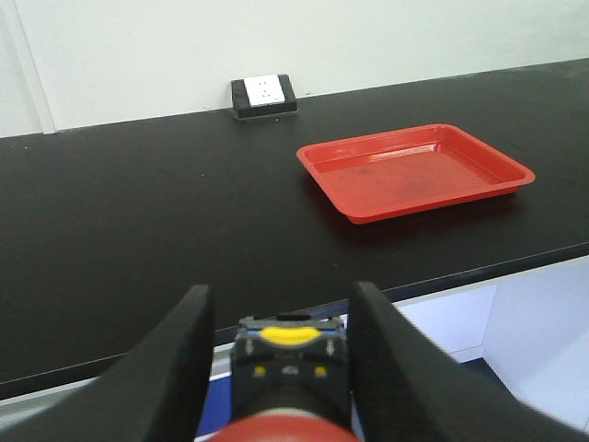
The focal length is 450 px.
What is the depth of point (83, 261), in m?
0.641
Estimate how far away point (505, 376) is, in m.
1.276
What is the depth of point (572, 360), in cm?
100.7
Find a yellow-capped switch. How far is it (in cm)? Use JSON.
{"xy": [277, 335], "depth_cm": 11.0}
